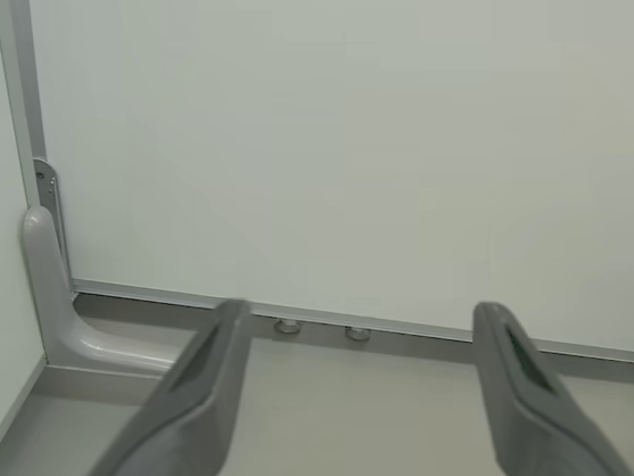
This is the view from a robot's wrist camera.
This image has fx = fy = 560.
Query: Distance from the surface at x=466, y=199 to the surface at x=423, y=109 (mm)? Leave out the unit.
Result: 122
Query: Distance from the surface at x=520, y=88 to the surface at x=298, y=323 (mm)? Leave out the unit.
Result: 442
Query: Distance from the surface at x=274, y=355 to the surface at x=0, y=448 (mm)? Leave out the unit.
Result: 342
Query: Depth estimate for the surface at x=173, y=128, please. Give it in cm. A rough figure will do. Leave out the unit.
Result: 61
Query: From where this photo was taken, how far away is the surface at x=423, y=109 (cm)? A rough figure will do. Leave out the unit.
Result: 59
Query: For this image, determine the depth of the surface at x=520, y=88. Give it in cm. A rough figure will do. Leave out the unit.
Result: 58
